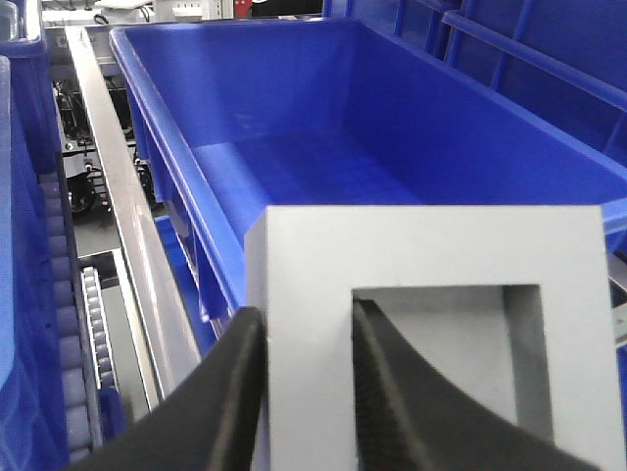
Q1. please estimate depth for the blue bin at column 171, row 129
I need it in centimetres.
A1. 39.4

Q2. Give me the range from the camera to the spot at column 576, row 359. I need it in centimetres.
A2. 11.8

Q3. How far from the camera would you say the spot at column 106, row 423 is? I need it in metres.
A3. 0.391

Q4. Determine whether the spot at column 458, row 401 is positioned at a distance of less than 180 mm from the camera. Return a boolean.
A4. True

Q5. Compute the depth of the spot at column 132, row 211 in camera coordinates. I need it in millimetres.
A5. 465

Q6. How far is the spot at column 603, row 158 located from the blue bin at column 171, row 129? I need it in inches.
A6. 14.5

